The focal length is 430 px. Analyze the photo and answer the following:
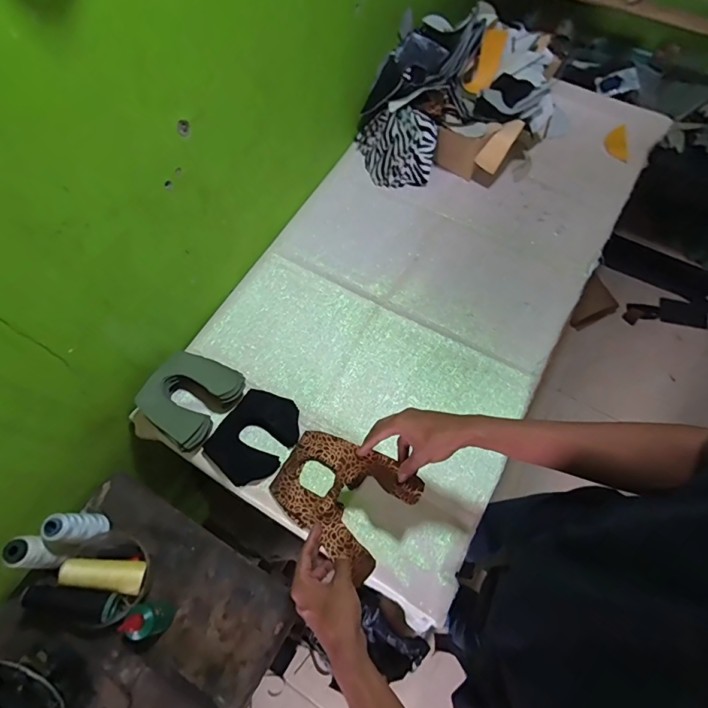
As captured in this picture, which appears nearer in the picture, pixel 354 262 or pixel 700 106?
pixel 354 262

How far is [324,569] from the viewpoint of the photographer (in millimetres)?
572

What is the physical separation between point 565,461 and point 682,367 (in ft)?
4.595

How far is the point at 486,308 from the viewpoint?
34.00 inches

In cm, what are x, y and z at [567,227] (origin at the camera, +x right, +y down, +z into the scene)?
(44.9, -26.5, 91.4)

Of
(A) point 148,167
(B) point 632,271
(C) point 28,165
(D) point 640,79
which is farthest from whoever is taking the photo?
(B) point 632,271

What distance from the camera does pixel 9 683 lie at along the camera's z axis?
1.687 ft

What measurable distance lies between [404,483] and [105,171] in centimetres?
54.3

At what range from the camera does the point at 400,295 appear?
869mm

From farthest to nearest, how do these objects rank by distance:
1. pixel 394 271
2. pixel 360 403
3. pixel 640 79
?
pixel 640 79 → pixel 394 271 → pixel 360 403

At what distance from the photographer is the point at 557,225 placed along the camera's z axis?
919mm

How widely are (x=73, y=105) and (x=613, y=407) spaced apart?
5.477 ft

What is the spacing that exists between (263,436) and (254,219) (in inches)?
16.16

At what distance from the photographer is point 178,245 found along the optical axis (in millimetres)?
682

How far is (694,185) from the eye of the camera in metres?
1.121

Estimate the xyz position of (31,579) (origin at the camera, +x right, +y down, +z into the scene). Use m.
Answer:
(-0.479, 0.335, 0.645)

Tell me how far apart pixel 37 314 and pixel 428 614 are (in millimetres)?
663

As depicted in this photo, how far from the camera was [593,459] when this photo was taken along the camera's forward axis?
465 millimetres

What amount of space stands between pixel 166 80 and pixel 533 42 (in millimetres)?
804

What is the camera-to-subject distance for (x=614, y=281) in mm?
1665

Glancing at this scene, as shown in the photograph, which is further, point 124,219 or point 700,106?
point 700,106

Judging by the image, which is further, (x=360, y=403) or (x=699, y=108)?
(x=699, y=108)

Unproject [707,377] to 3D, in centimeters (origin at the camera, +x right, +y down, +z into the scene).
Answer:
(123.1, 8.0, 151.3)
